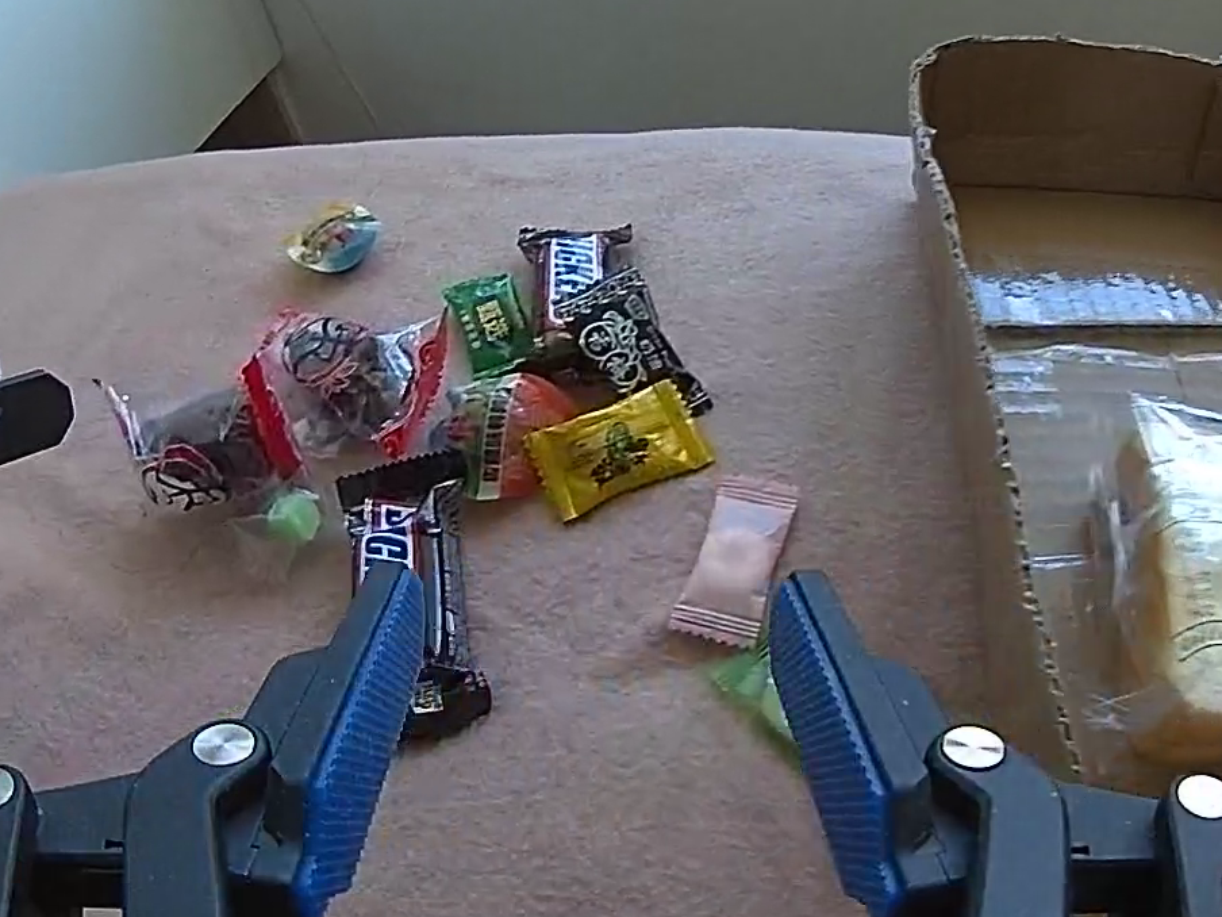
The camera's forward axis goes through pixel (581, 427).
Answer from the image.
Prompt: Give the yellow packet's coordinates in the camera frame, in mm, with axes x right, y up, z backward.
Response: 16, -18, -236

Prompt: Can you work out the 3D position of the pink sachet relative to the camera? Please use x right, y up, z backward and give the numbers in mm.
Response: 44, -37, -220

